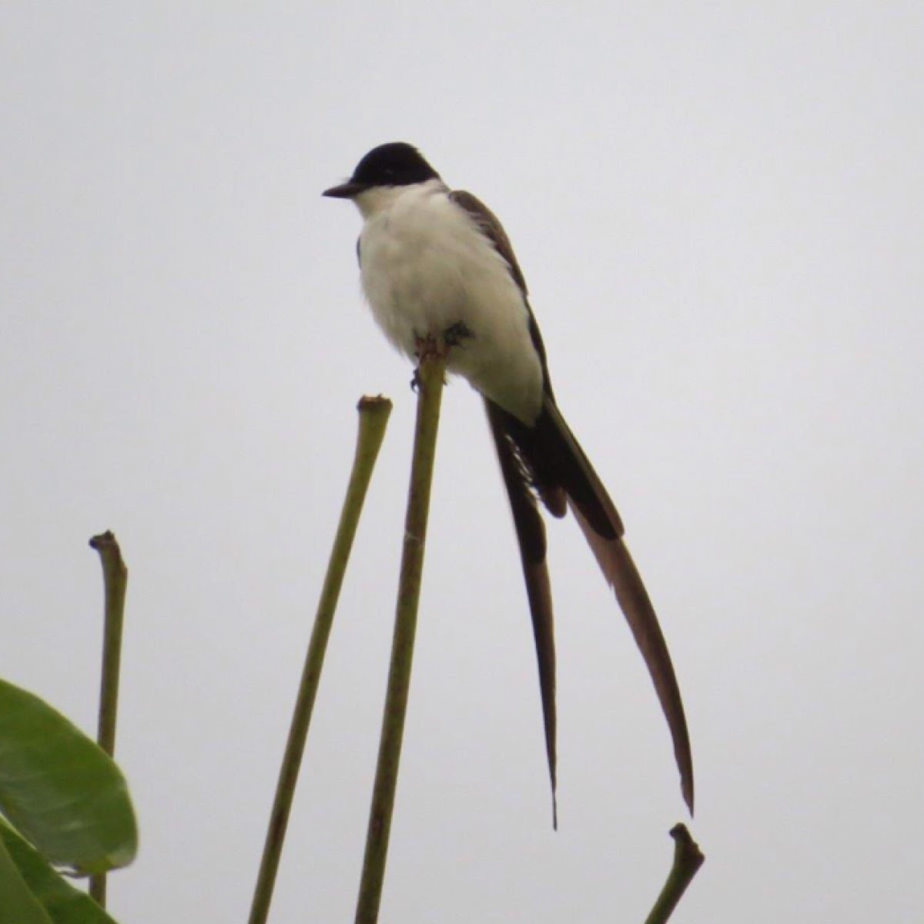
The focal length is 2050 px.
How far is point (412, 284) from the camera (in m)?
0.89
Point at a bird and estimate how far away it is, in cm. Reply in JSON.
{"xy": [513, 382], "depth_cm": 91.4}
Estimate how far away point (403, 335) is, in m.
0.90
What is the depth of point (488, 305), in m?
0.90
